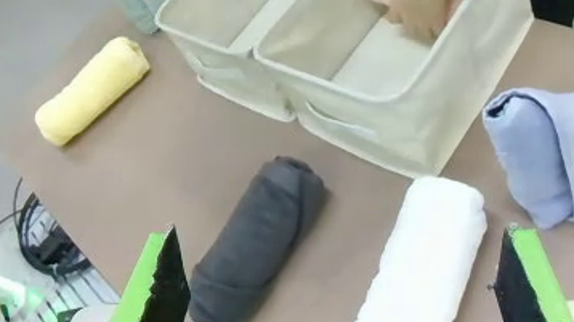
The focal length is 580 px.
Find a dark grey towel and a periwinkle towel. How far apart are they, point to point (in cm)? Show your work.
Dark grey towel: pixel (276, 212), depth ≈ 61.4 cm
Periwinkle towel: pixel (569, 148), depth ≈ 47.0 cm
Difference in the image plane ≈ 27.6 cm
Depth difference = 61.4 − 47.0 = 14.4 cm
Straight-line distance = √(difference in the image plane² + depth difference²) = √(27.6² + 14.4²) = 31.1 cm
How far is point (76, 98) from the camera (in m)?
0.906
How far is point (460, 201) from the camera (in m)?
0.540
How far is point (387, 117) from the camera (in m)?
0.567
